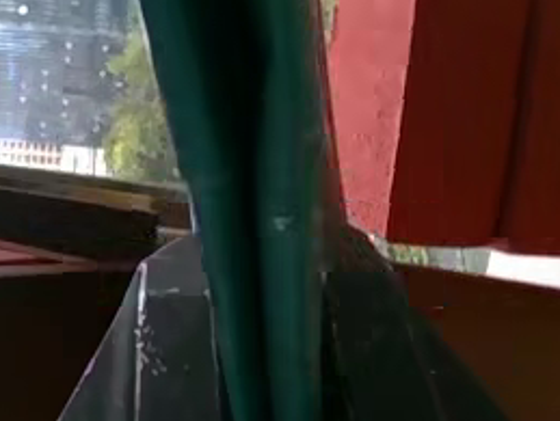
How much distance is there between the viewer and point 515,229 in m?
0.35

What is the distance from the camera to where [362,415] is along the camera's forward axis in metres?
0.06

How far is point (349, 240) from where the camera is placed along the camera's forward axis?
0.08 m

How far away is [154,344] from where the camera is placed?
66 millimetres

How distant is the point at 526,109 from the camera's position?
1.138ft

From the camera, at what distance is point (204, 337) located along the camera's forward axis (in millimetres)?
68

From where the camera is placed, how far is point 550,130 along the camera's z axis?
1.145 feet

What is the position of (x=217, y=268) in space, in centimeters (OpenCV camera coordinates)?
(-0.5, 0.4, 6.1)

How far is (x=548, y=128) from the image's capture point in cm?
34.9

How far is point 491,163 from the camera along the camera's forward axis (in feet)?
1.14
